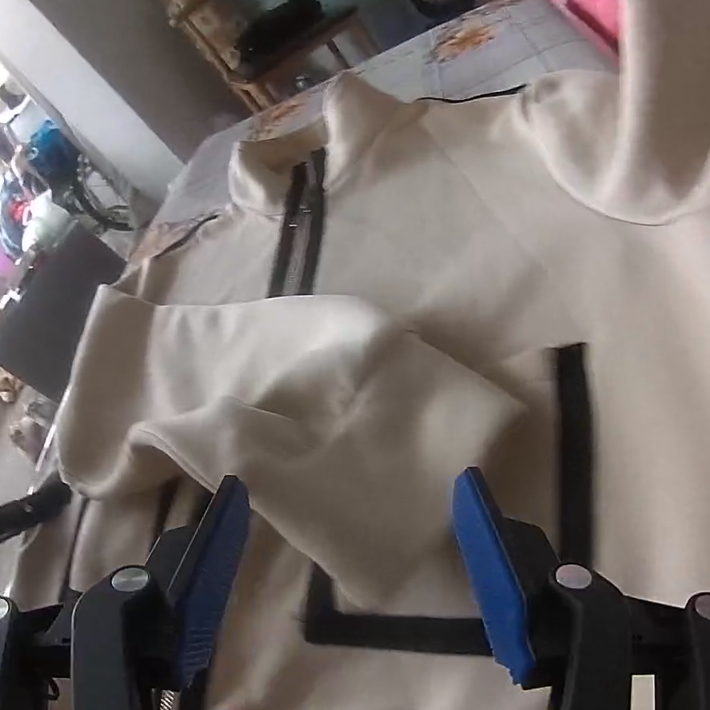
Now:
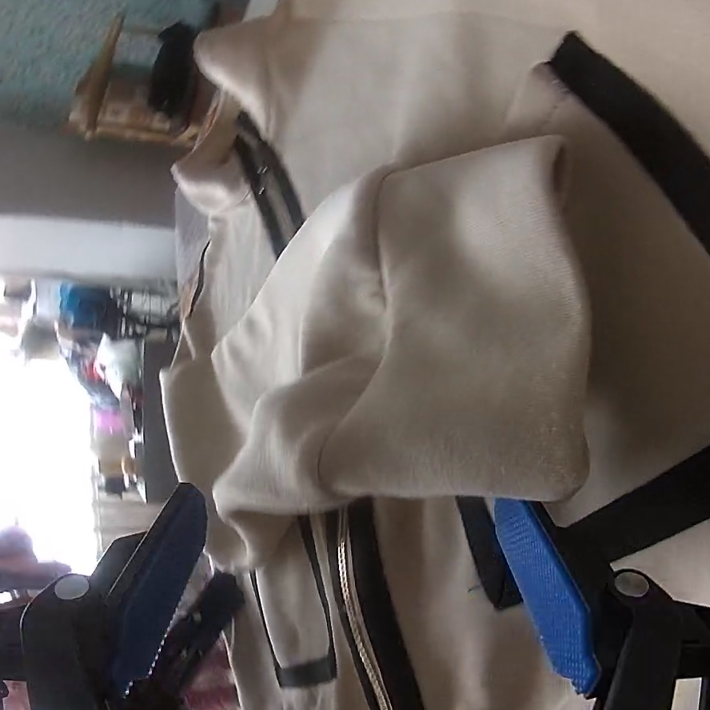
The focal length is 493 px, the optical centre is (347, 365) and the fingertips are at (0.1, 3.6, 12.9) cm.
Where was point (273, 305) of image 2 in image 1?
[246, 323]
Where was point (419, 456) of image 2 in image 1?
[311, 523]
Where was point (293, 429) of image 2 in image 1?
[244, 443]
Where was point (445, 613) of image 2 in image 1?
[262, 625]
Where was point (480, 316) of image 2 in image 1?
[400, 474]
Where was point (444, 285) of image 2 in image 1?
[392, 436]
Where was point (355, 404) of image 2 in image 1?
[292, 461]
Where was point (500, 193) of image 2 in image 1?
[463, 416]
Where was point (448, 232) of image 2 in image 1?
[419, 406]
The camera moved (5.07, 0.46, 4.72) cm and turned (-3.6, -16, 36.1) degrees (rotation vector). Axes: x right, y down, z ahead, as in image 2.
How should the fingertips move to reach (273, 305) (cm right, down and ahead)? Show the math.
Match in image 1: (246, 323)
Lens distortion: small
Without the rotation = (246, 323) rotated by (3.6, 16, -36.1) degrees = (362, 320)
Shift in x = 362 − 273 = 89 px
Pixels from centre = 362 − 347 = 15 px
Depth = (focal length × move right − pixels from centre × move ahead) ÷ shift = (493 × 5.07 − 15 × 4.72) ÷ 89 = (2499.51 − 70.8) ÷ 89 = 2428.71 ÷ 89 = 27.3 cm
Right of the camera = (x − centre x) × depth ÷ focal length = (273 − 347) × 27.3 ÷ 493 = -4.1 cm
Down from the camera = (y − centre y) × depth ÷ focal length = (305 − 365) × 27.3 ÷ 493 = -3.3 cm
Offset = (right, down, depth) − fingertips = (-4.1, -3.3, 27.3) − (0.1, 3.6, 12.9) = (-4.2, -6.9, 14.4) cm
Between the fingers? no
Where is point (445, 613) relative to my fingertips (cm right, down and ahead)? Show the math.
Match in image 1: (262, 625)
Lens distortion: large, but it has little effect on this depth
Without the rotation = (262, 625) rotated by (3.6, 16, -36.1) degrees = (553, 554)
Shift in x = 553 − 445 = 108 px
Pixels from centre = 553 − 347 = 206 px
Depth = (focal length × move right − pixels from centre × move ahead) ÷ shift = (493 × 5.07 − 206 × 4.72) ÷ 108 = (2499.51 − 972.32) ÷ 108 = 1527.19 ÷ 108 = 14.1 cm
Right of the camera ≈ 3.2 cm
Down from the camera ≈ 7.9 cm
Offset = (right, down, depth) − fingertips = (3.2, 7.9, 14.1) − (0.1, 3.6, 12.9) = (3.1, 4.3, 1.2) cm
Between the fingers? no
